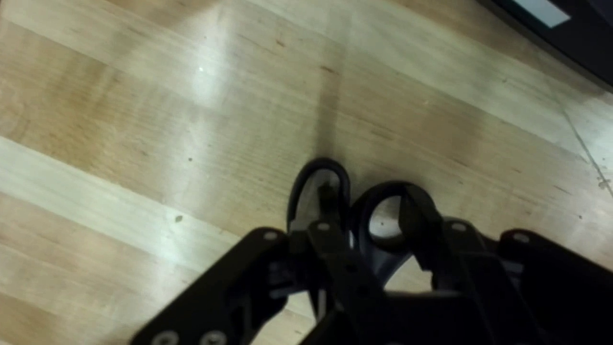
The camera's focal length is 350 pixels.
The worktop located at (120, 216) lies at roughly 7 in from the camera.
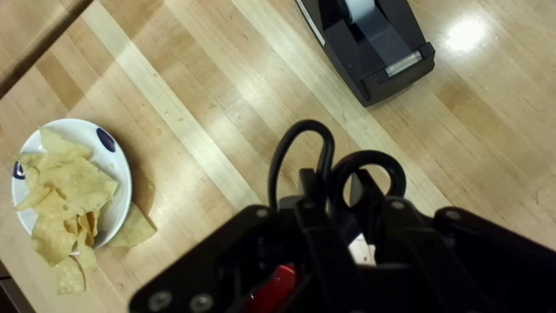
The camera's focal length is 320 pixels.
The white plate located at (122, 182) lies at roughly 13 in from the camera.
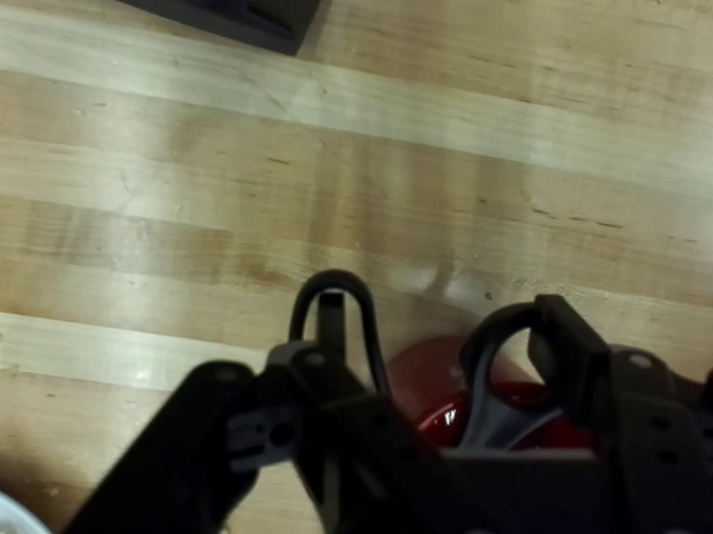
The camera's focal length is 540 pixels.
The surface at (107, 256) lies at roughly 9 in from the camera.
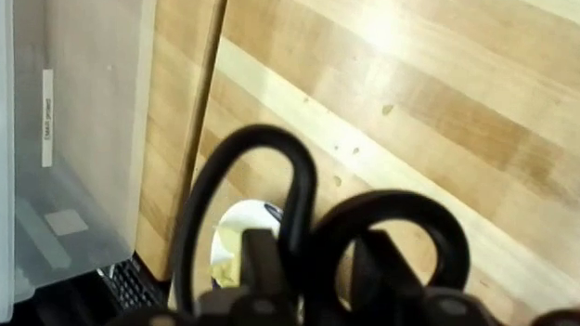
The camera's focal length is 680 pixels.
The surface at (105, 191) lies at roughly 26 in from the camera.
